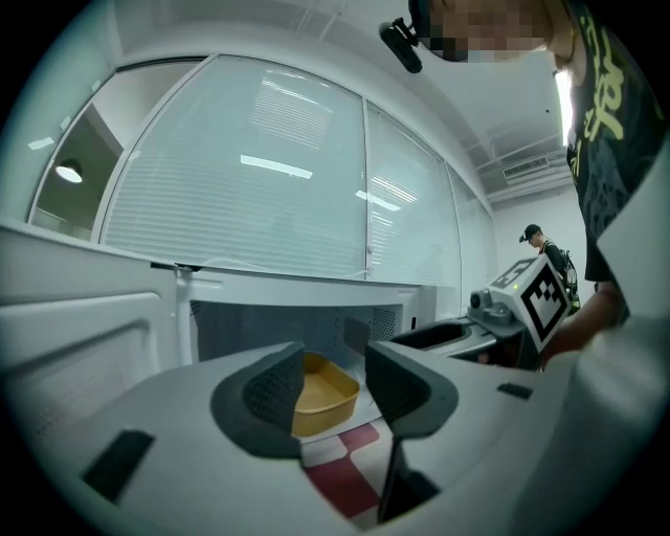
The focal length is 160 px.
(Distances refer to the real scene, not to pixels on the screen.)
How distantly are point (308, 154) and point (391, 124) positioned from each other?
2.995 ft

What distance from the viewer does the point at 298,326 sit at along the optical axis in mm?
418

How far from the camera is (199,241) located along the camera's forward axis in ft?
1.29

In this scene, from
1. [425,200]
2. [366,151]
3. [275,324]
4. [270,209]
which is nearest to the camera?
[275,324]

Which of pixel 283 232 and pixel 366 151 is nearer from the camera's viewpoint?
pixel 283 232

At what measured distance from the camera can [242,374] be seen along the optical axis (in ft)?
0.20

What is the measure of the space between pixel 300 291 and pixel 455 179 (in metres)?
2.22

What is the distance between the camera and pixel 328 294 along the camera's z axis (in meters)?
0.19

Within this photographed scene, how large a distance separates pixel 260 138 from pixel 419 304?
76.1 cm

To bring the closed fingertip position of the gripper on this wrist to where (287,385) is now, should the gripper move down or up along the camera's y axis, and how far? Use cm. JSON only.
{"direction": "down", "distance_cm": 2.5}

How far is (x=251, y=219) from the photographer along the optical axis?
475 millimetres

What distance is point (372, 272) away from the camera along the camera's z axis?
696 mm

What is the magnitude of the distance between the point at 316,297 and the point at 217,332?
0.26 metres

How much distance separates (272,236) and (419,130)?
1.79m

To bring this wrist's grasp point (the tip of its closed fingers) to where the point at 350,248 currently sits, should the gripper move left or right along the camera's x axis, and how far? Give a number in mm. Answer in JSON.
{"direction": "right", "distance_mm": 53}

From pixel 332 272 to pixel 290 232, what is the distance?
21.4 cm

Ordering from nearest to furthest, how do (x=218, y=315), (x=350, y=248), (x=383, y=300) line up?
(x=383, y=300) → (x=218, y=315) → (x=350, y=248)

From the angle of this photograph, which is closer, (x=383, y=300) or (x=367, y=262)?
(x=383, y=300)

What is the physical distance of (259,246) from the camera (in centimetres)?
48.2

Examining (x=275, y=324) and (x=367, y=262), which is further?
(x=367, y=262)

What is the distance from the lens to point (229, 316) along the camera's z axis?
32.3 centimetres

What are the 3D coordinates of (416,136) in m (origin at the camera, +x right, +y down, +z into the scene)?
(0.745, -1.191, 1.123)

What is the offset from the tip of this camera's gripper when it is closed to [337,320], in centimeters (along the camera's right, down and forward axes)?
(-0.2, 10.7, 32.8)

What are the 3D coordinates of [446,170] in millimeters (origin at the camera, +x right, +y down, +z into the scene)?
(1206, -1036, 1352)

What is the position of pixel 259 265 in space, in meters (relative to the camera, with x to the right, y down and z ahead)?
(-0.246, 0.001, 0.479)

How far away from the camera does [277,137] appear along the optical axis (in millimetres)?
525

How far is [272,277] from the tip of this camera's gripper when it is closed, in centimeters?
9.7
